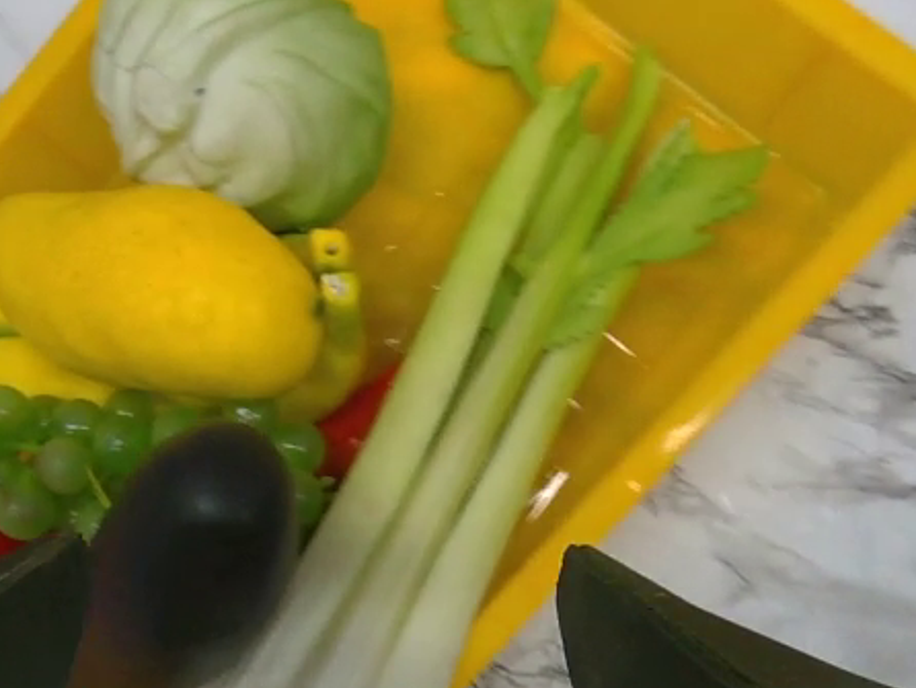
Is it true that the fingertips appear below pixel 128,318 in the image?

Yes.

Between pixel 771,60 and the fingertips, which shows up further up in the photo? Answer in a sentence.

In the photo, pixel 771,60 appears further up.

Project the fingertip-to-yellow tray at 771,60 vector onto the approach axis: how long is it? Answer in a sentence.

To be level with the yellow tray at 771,60, the gripper must still advance 18.0cm.

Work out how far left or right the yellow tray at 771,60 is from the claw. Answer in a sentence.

Relative to the jaws, the side-to-side position of the yellow tray at 771,60 is 14.1cm to the right.

